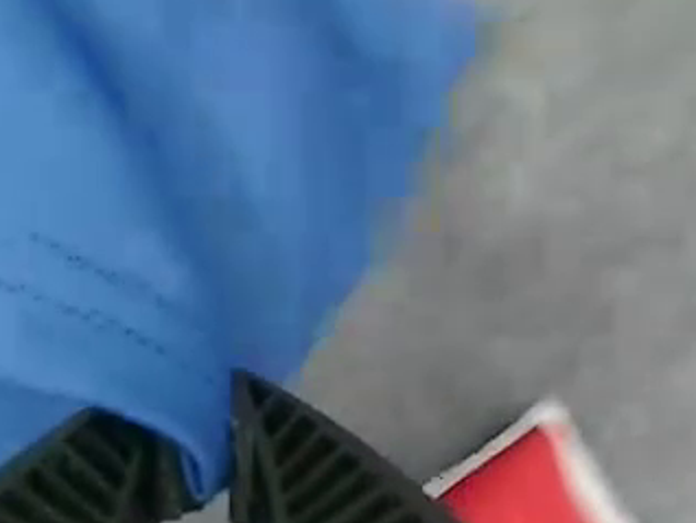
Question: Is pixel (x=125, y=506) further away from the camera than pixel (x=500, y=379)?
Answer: No

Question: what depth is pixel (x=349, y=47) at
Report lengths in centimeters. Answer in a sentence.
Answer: The estimated depth of pixel (x=349, y=47) from the camera is 22.3 cm.

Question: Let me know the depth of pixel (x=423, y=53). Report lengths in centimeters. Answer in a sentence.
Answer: The picture puts pixel (x=423, y=53) at a depth of 23.6 cm.

